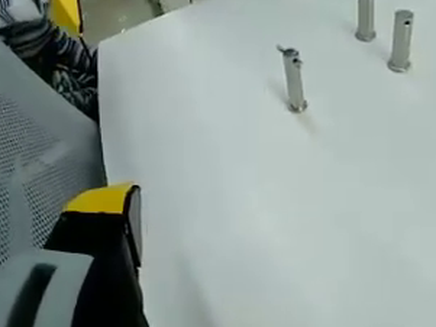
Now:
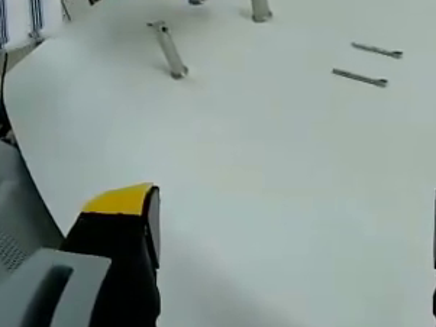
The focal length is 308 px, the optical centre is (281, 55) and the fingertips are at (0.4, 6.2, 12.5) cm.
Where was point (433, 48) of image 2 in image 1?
out of view
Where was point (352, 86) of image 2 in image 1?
out of view
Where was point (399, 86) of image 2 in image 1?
out of view
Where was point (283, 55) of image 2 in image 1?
[413, 120]
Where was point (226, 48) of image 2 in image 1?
[355, 92]
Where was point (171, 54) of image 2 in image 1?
[294, 85]
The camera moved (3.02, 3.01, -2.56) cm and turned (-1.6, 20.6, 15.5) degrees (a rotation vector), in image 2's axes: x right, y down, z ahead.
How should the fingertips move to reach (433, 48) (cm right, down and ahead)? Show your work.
Same point in image 1: out of view, so can't triangulate
Depth ≈ 28.6 cm
Right of the camera ≈ 15.4 cm
Down from the camera ≈ -0.7 cm
From the fingertips = (right, down, depth) - fingertips = (15.4, -0.7, 28.6) - (0.4, 6.2, 12.5) = (15.0, -6.9, 16.1) cm
Would the fingertips close on that exact spot? no
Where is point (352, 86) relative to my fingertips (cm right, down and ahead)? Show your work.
Same point in image 1: out of view, so can't triangulate
Depth ≈ 26.2 cm
Right of the camera = (x - centre x) * depth / focal length = (352 - 281) * 26.2 / 308 = 6.0 cm
Down from the camera = (y - centre y) * depth / focal length = (86 - 55) * 26.2 / 308 = 2.6 cm
From the fingertips = (right, down, depth) - fingertips = (6.0, 2.6, 26.2) - (0.4, 6.2, 12.5) = (5.6, -3.6, 13.7) cm
Would the fingertips close on that exact spot? no
